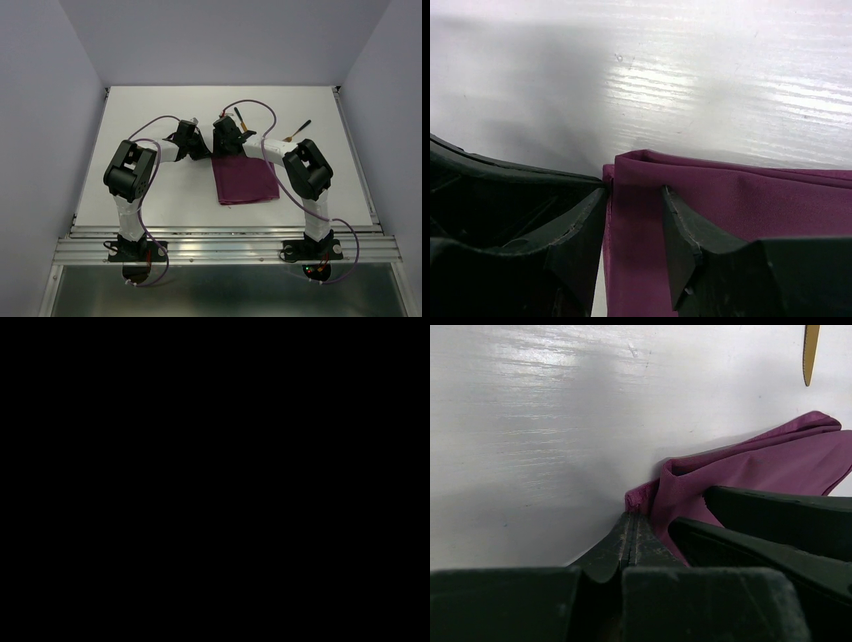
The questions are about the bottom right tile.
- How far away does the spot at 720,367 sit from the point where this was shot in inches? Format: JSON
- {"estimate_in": 6.2}
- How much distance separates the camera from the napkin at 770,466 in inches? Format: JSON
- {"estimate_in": 7.7}
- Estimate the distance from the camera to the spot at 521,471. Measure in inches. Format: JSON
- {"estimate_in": 4.3}
